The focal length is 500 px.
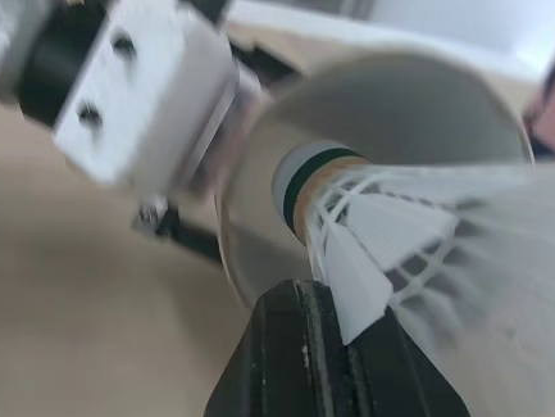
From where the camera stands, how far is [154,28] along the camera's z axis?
0.402 feet

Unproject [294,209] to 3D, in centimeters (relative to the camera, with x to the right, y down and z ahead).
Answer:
(0.4, 0.1, 11.8)

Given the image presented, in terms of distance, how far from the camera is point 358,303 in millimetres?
71

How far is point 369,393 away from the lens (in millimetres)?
59

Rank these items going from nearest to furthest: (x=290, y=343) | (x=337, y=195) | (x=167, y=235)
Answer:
(x=290, y=343)
(x=337, y=195)
(x=167, y=235)

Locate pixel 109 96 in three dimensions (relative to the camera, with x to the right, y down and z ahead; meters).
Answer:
(-0.041, -0.027, 0.125)

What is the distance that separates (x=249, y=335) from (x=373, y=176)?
4.9cm

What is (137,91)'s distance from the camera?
0.12 metres

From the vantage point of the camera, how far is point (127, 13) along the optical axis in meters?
0.12

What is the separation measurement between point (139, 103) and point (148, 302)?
4.17 inches

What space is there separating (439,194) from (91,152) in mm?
83

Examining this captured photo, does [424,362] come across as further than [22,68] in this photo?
No

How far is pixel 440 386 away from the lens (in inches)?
2.44

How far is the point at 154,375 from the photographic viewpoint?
0.583 ft

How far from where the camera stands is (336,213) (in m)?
0.10

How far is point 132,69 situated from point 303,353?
0.289 ft

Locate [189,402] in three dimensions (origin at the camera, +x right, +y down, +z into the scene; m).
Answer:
(-0.031, 0.068, 0.172)

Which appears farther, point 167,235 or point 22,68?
point 167,235

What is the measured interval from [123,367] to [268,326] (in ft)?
0.42

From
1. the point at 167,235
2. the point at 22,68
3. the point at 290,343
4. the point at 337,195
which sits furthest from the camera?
the point at 167,235

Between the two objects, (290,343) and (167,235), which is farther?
(167,235)

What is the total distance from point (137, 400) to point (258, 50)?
0.12m

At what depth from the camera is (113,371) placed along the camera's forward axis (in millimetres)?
175
